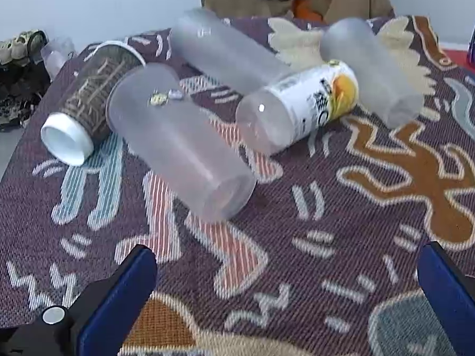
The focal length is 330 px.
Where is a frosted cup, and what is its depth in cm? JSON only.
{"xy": [165, 129], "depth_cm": 26.3}
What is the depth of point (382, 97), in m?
0.359
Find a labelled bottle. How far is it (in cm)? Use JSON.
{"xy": [286, 110], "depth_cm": 30.2}
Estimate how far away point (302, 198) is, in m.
0.297
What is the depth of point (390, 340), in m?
0.200
